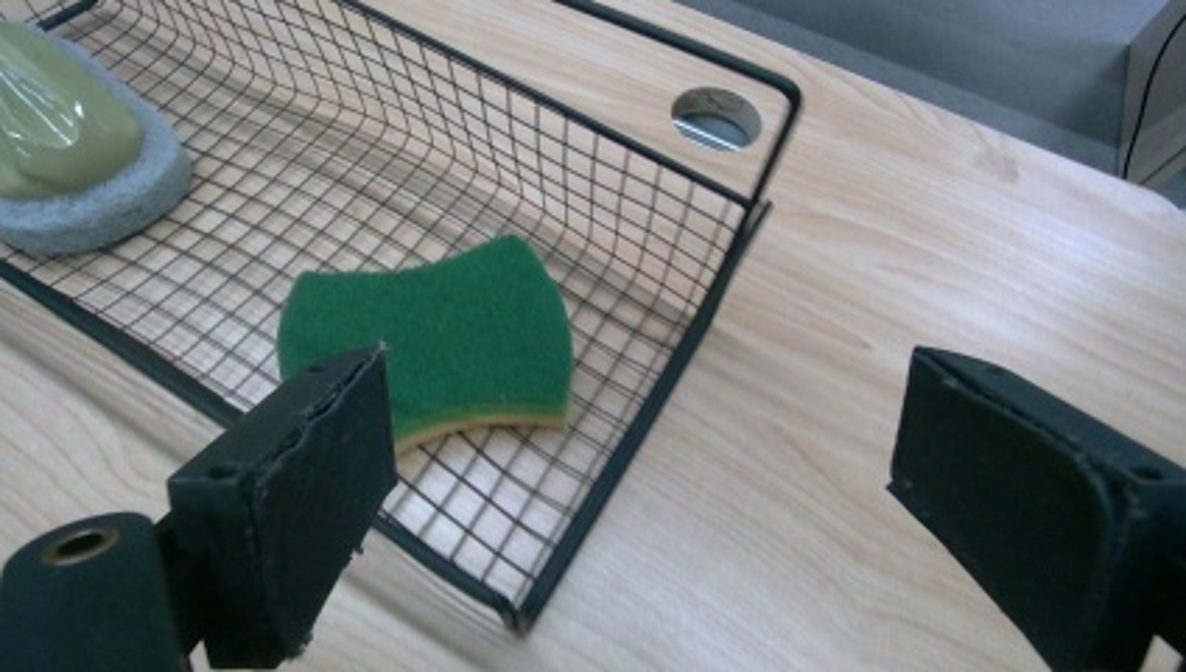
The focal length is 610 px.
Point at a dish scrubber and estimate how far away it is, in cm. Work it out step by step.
Pixel: (468, 315)
Edge pixels: (411, 270), (438, 435)
Size in the image = sqrt((438 - 411)^2 + (435 - 270)^2) = 167 px
Actual size: about 6.2 cm
Depth = focal length * actual size / size in the image = 610 * 6.2 / 167 = 22.6 cm
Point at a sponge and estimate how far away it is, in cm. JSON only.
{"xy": [71, 222], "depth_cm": 23.4}
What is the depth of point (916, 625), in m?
0.205
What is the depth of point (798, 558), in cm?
21.3
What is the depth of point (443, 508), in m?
0.211
